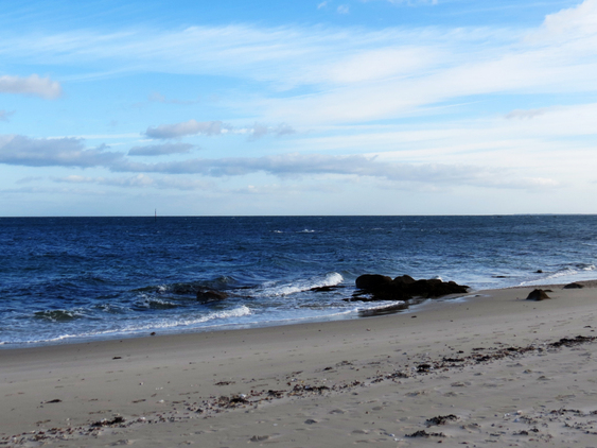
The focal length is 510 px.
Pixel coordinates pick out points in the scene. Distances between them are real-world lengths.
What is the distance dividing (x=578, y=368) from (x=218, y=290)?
58.0ft

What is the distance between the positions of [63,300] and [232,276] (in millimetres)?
9983

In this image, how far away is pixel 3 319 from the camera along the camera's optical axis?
16.2 m

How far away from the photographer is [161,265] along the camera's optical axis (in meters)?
34.0

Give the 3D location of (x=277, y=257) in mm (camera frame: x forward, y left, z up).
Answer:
(38090, 1622, -2533)

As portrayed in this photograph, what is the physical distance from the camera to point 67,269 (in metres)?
31.2

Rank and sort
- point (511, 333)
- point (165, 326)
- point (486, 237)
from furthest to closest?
point (486, 237) > point (165, 326) > point (511, 333)

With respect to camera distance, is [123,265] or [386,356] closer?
[386,356]

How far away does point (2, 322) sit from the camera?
15739 millimetres

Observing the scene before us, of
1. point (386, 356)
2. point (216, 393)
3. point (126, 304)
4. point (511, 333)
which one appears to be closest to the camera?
point (216, 393)

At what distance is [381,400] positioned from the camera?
663 cm

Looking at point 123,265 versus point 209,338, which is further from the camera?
point 123,265

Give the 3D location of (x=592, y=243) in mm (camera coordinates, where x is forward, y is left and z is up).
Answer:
(57640, -32546, -2196)

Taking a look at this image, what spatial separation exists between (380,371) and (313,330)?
18.7 feet

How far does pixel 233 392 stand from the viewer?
7560 millimetres

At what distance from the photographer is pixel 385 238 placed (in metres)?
69.0

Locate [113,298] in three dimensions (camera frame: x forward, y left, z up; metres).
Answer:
(20.87, 7.75, -3.14)

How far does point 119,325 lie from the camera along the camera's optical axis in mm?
15787

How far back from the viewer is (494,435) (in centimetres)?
529

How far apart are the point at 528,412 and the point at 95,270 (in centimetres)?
2929

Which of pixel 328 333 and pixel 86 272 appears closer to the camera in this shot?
pixel 328 333

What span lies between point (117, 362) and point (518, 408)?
764cm

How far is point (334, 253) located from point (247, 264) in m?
11.7
